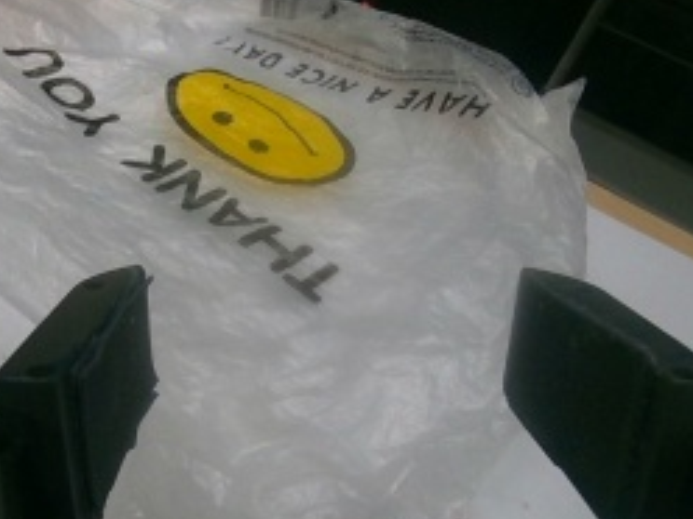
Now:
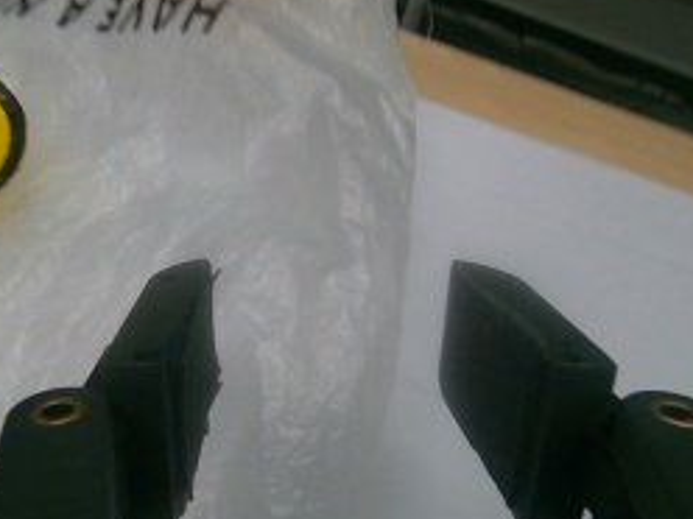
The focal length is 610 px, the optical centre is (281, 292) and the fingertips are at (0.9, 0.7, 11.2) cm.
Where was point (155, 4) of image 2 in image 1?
[441, 99]
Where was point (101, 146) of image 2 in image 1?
[403, 165]
